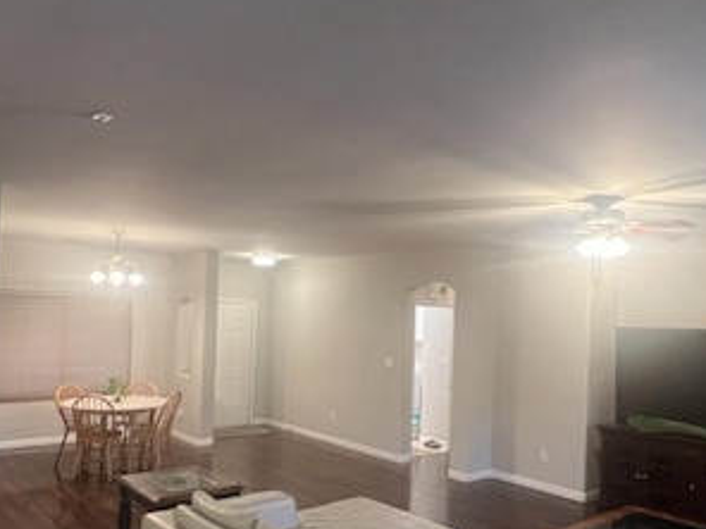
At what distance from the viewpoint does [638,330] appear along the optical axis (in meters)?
5.94

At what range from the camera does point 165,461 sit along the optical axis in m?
7.36

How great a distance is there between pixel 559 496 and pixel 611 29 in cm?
544

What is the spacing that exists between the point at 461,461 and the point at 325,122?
16.8 ft

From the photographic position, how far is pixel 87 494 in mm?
5874

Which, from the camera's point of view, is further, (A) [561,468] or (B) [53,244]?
(B) [53,244]

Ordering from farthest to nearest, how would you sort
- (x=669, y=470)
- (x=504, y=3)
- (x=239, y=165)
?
(x=669, y=470), (x=239, y=165), (x=504, y=3)

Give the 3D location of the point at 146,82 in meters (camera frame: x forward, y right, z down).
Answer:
(2.44, -0.77, -0.67)

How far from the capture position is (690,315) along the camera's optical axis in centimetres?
590

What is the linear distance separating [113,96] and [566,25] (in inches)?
68.1

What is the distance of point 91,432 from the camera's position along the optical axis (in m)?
6.41

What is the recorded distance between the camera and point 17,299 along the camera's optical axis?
305 inches

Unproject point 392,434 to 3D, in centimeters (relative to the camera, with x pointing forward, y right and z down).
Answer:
(777, 49, 215)

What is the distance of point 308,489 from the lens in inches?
250

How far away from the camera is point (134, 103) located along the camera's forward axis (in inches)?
105

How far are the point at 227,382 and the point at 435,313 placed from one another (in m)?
3.43

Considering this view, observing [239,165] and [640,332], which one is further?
[640,332]

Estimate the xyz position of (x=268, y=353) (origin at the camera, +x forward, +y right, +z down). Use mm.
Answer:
(10022, -1338, 1462)

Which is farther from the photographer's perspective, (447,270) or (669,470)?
(447,270)

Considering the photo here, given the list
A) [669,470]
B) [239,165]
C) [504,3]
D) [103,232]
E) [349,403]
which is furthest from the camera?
[349,403]

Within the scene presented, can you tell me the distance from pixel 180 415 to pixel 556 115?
292 inches

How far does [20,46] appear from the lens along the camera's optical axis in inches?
85.2

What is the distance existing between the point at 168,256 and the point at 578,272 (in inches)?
218
